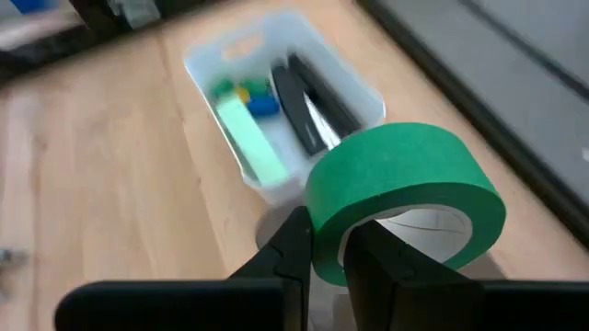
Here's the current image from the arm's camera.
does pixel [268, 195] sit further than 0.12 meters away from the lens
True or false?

True.

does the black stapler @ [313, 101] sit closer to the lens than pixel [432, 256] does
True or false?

False.

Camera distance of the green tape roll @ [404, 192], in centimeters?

Roughly 7.9 centimeters.

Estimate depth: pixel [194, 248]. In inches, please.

Roughly 11.9 inches.

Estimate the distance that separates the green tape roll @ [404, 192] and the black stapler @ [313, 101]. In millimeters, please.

Roughly 269 millimeters.

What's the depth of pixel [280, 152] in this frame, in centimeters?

Roughly 33.7 centimeters.

